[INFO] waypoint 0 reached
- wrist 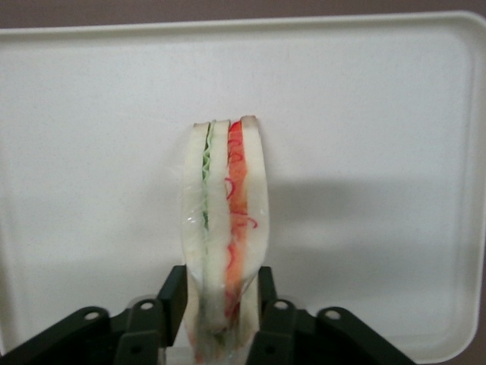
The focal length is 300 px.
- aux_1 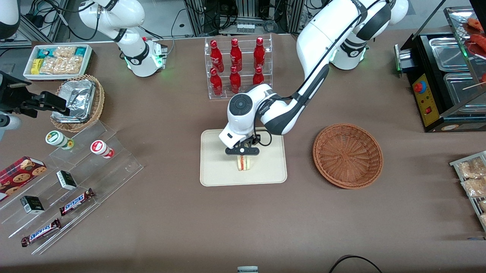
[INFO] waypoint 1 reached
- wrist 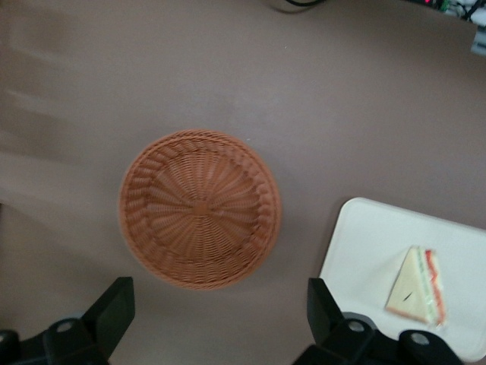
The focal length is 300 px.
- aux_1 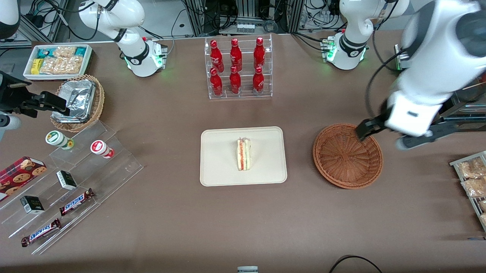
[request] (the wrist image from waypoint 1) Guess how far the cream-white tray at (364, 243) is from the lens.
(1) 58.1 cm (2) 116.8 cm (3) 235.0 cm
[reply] (1)
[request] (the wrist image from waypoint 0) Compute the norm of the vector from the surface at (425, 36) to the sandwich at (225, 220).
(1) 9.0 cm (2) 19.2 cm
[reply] (2)
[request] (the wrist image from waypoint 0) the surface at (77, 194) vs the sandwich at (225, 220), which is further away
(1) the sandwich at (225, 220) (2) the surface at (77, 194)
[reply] (2)
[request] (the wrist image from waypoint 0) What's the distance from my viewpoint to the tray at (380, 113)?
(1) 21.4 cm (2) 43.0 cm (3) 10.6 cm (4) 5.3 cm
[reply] (1)
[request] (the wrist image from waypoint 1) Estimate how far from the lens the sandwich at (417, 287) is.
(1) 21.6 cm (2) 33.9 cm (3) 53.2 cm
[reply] (3)
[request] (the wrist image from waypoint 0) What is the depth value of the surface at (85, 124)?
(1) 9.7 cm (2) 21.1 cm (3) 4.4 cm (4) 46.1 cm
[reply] (2)
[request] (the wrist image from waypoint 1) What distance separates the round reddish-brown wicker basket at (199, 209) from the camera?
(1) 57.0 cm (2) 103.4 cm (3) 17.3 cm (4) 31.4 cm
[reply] (1)
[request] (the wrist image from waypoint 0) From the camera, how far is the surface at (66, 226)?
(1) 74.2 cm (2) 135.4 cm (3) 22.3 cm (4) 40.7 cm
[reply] (3)
